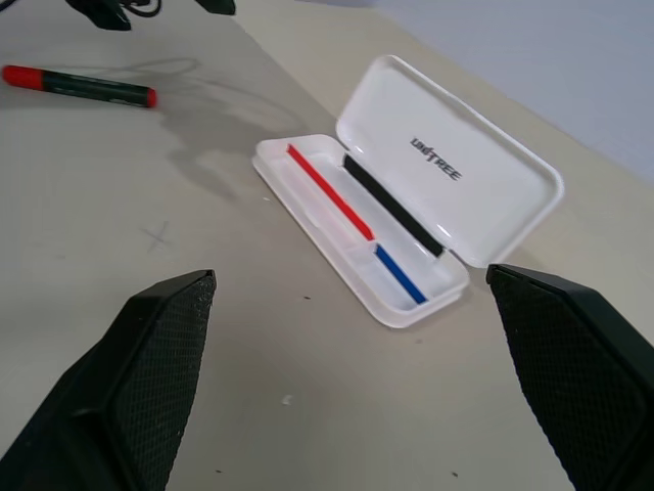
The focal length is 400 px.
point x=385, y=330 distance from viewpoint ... 9.8 inches
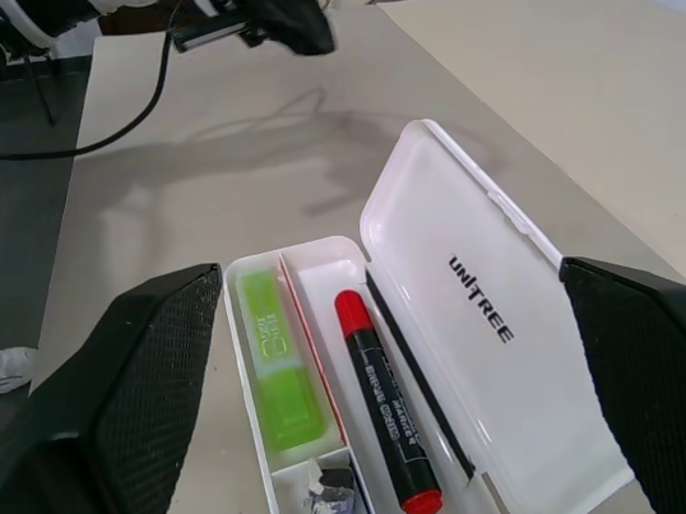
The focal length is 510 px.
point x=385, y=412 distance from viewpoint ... 9.5 inches
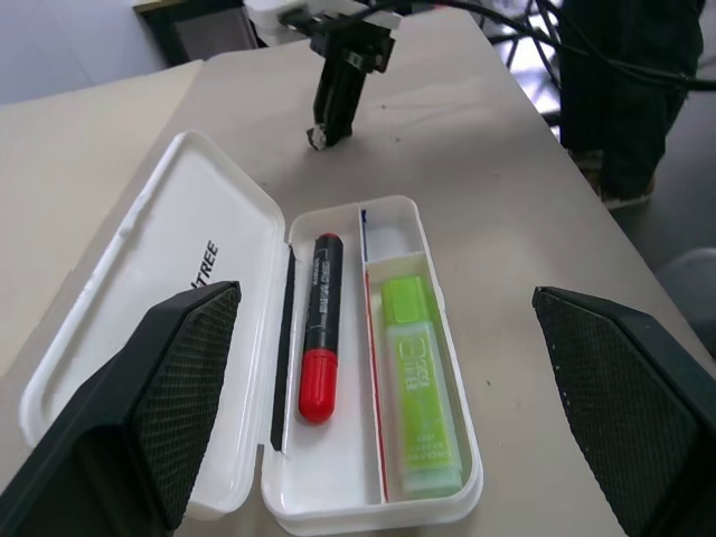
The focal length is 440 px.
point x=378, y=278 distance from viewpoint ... 9.5 inches
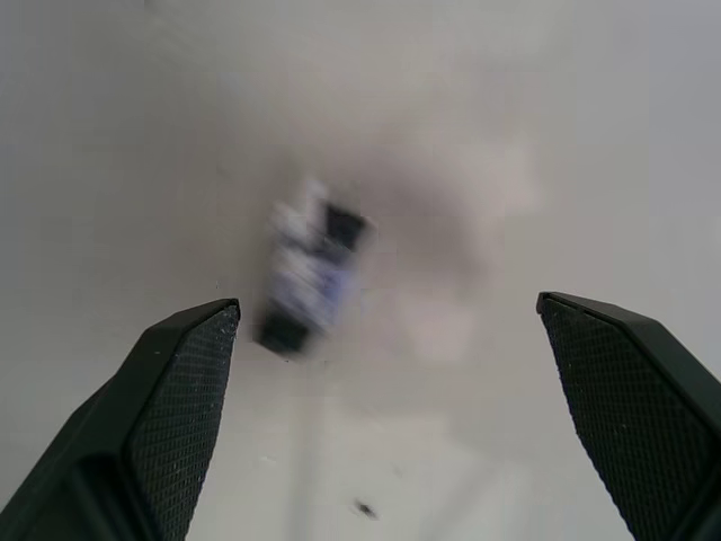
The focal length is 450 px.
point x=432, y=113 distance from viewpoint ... 4.9 inches
